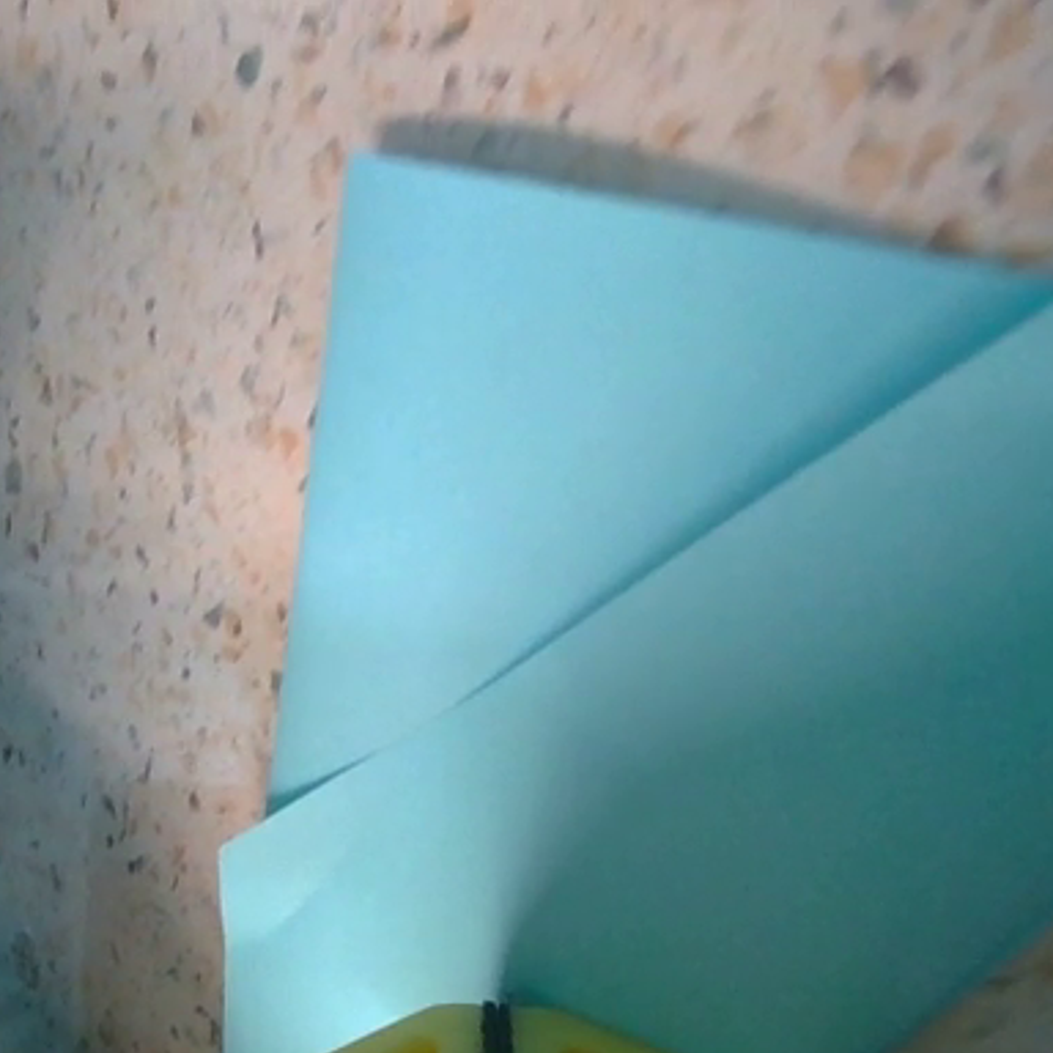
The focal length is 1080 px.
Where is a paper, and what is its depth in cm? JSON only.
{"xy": [755, 815], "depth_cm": 7.4}
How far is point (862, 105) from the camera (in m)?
0.06
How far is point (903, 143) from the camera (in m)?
0.06
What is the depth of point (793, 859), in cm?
7.3
